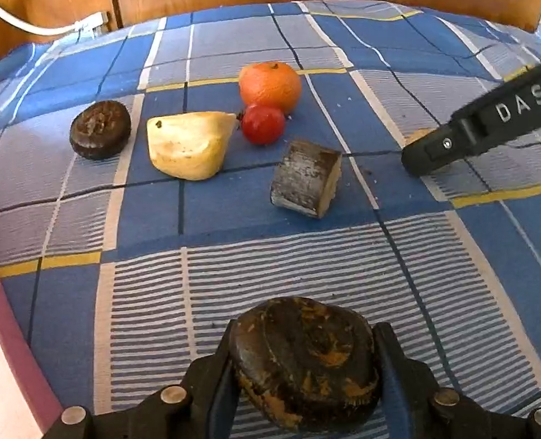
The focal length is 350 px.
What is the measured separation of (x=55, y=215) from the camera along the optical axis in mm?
168

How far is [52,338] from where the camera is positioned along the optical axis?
0.12 metres

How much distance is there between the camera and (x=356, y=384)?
0.278ft

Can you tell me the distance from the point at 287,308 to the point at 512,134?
0.09 meters

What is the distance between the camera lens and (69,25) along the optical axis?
1.216 feet

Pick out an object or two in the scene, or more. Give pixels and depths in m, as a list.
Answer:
- red fruit [262,123]: 0.190 m
- dark round fruit [100,128]: 0.187 m
- yellow wedge-shaped fruit [189,144]: 0.166 m

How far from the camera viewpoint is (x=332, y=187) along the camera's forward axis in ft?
0.51

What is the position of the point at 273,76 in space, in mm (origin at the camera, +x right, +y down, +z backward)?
(0, -88, -200)

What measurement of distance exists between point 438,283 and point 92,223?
0.17 m

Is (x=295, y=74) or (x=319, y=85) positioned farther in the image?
(x=319, y=85)

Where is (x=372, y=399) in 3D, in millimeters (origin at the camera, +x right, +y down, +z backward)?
(28, 51, -84)

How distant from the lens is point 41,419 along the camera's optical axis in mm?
92

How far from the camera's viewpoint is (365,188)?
0.578 ft

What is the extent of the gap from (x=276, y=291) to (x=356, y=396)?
2.44 inches

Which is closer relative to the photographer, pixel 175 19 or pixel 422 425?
pixel 422 425

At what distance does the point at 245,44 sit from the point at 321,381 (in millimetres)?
308

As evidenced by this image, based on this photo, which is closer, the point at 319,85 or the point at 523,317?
the point at 523,317

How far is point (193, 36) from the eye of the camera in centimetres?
32.4
